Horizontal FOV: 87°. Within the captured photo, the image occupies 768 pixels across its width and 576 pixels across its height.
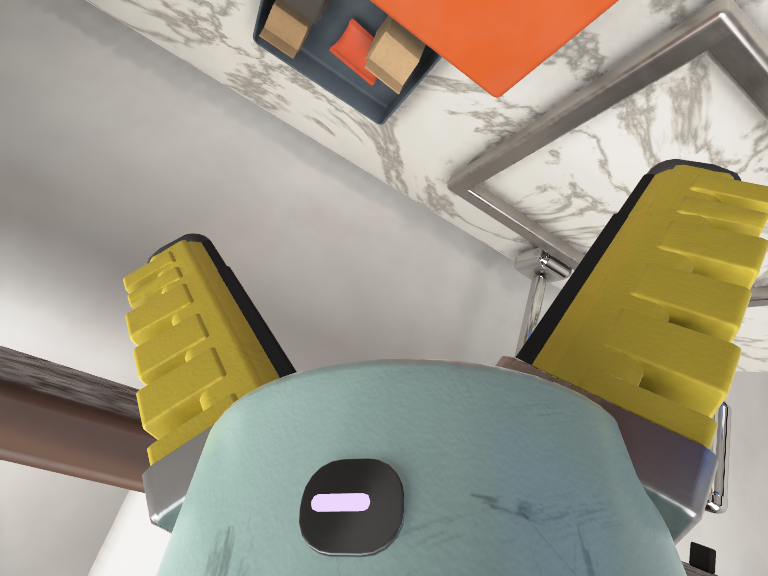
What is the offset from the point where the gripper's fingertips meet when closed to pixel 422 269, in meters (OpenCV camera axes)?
(0.082, -0.031, 0.844)

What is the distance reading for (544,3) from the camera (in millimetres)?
323

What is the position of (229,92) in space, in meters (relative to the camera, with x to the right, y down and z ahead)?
(-0.311, -0.394, 0.819)

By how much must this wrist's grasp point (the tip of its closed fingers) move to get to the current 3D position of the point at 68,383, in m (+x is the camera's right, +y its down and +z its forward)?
(-0.303, 0.101, 0.262)

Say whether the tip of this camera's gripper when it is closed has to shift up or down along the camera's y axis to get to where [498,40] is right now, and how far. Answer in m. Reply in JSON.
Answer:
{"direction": "up", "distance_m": 0.209}

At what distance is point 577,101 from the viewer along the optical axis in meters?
0.52

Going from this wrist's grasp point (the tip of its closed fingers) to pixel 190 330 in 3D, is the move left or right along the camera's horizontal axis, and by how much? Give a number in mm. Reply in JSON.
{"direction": "left", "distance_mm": 49}

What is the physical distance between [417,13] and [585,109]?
27.3 cm

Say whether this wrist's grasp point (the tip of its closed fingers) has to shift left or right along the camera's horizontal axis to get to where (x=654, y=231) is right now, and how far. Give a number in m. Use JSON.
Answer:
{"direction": "right", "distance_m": 0.043}

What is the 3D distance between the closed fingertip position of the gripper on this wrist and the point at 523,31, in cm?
33.0

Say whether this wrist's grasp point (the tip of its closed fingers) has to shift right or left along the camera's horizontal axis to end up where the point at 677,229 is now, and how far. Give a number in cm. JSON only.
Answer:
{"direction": "right", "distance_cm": 4.6}

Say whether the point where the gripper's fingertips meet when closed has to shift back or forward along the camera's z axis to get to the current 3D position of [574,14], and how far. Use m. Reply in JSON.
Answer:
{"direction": "forward", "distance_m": 0.206}

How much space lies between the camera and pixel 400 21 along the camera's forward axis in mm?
378

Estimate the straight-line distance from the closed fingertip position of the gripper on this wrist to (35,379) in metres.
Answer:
0.38

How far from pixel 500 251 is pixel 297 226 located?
48.4 centimetres

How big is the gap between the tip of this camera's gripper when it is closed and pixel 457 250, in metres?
0.92

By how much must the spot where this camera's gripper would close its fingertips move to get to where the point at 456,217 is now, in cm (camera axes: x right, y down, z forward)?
(15.3, -14.5, 78.9)

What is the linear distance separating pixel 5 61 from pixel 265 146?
41.8 centimetres

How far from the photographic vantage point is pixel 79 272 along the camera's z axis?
0.66 meters

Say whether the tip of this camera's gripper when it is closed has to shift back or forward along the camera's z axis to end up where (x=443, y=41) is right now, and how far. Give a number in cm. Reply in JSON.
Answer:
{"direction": "forward", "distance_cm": 26.4}
